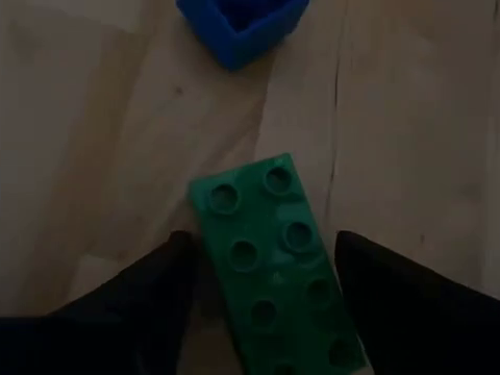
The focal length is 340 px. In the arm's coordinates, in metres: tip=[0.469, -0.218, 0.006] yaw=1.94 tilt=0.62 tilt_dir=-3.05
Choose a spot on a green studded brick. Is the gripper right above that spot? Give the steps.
Green studded brick: pixel (266, 271)
Spot straight below the gripper: (267, 249)
Gap right in the image ≈ -0.004 m
Gap up in the image ≈ -0.007 m
Image right, in the arm's axes = (cos(yaw), sin(yaw)) = (cos(1.94), sin(1.94)) = (-0.361, 0.933)
Image up, in the arm's axes = (-sin(yaw), cos(yaw)) = (-0.933, -0.361)
Move = gap right · image right + gap up · image up = -0.004 · (-0.361, 0.933) + (-0.007) · (-0.933, -0.361) = (0.008, -0.001) m
Goal = tip + move = (0.469, -0.218) + (0.008, -0.001) = (0.477, -0.219) m
Distance to move = √(0.008² + (-0.001)²) = 0.008 m
Lined up (within 0.02 m)? 0.008 < 0.02, so yes
